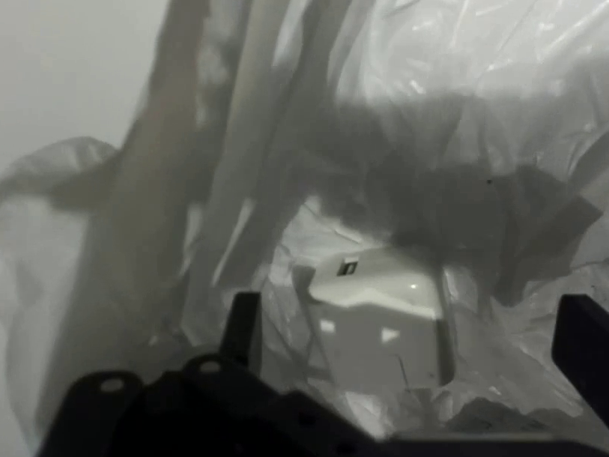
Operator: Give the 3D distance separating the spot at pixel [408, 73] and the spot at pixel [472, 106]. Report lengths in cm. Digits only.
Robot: 2.3
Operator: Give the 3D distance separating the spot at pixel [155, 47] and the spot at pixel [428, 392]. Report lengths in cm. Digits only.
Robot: 16.6
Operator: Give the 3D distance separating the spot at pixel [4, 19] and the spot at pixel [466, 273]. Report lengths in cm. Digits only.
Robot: 19.4
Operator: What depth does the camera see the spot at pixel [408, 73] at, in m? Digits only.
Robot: 0.168
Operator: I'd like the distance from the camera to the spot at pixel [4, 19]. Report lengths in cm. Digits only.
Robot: 20.7
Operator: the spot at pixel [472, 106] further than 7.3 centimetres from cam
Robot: Yes.
